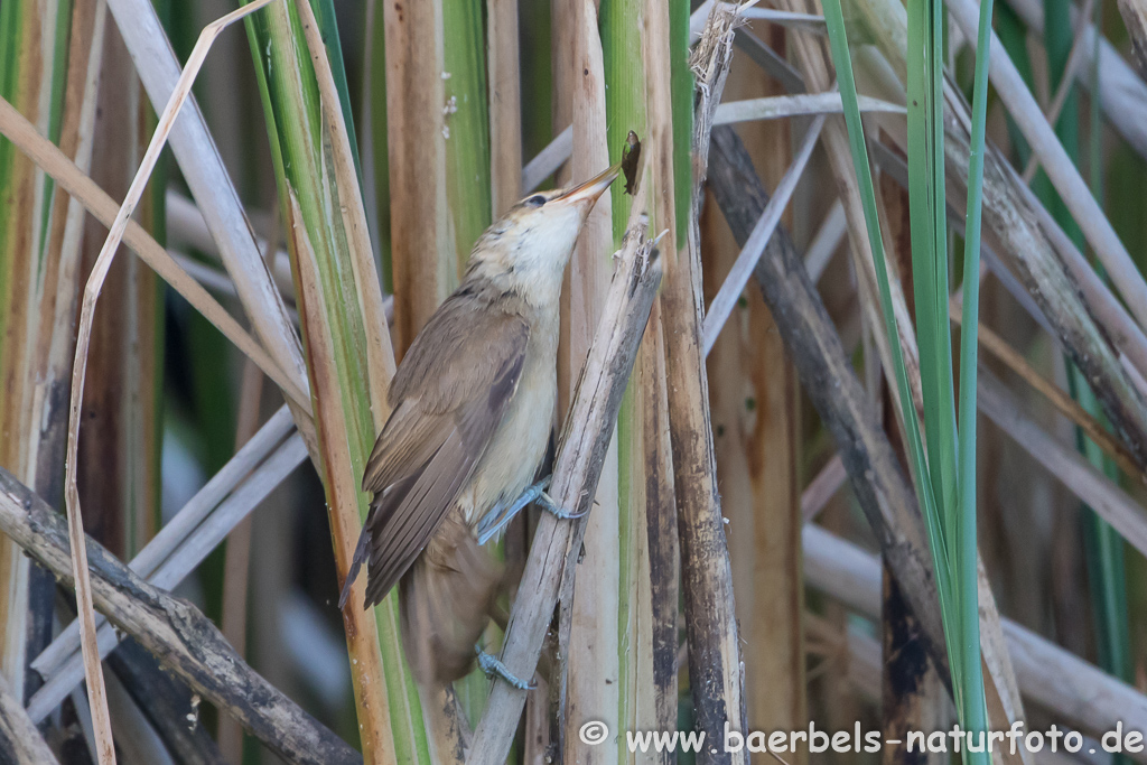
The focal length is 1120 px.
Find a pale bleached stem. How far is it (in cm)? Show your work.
Position in the image: (182, 562)
Opposite edges: (30, 714), (300, 438)
Size in pixels = √((300 - 30)² + (714 - 438)²) = 386 px
True size ≈ 11.4 cm
Distance = focal length × true size / size in pixels = 1120 × 11.4 / 386 = 33.1 cm
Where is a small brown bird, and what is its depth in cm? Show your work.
Position in the image: (468, 430)
Opposite edges: (418, 678), (546, 192)
Size in pixels = √((546 - 418)² + (678 - 192)²) = 503 px
True size ≈ 12.7 cm
Distance = focal length × true size / size in pixels = 1120 × 12.7 / 503 = 28.3 cm
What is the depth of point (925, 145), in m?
0.24
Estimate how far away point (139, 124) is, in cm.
37.8
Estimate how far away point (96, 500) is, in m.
0.37
